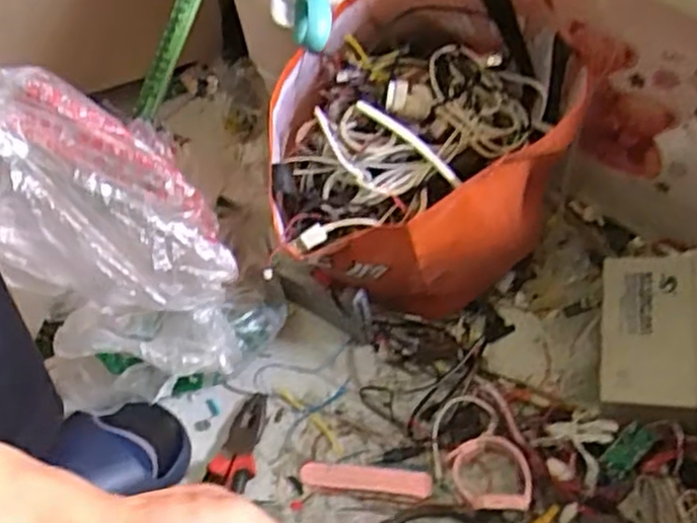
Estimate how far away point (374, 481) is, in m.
0.68
